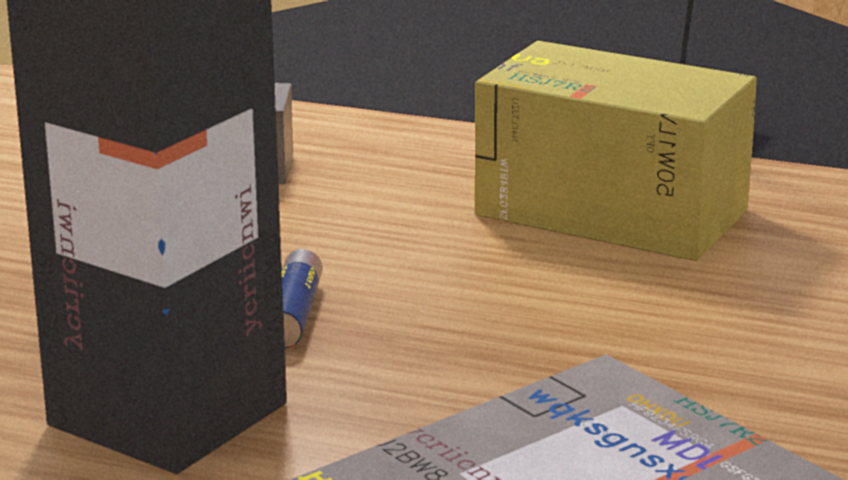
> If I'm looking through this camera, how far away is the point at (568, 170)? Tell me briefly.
Estimated at 38.3 inches.
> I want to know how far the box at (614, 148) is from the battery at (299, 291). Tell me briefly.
Roughly 6.8 inches.
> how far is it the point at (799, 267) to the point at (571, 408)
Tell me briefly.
8.3 inches
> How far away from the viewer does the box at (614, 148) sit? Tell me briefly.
Around 37.7 inches.
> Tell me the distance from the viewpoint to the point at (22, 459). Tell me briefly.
About 31.3 inches from the camera.
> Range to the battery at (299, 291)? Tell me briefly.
Roughly 35.2 inches.
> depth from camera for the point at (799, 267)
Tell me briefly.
Roughly 37.5 inches from the viewpoint.
